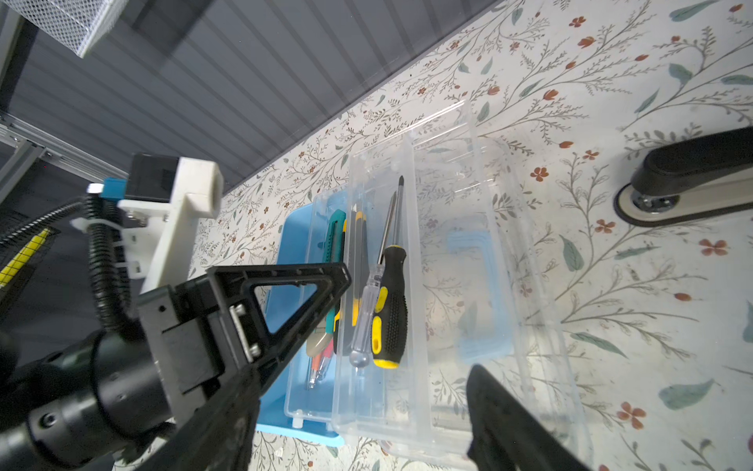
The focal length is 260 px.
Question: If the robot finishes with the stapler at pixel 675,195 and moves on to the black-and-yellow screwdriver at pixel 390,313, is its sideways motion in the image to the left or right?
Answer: left

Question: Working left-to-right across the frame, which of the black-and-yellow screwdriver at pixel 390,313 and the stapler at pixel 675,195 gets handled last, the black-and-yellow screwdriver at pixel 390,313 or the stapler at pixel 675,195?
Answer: the stapler

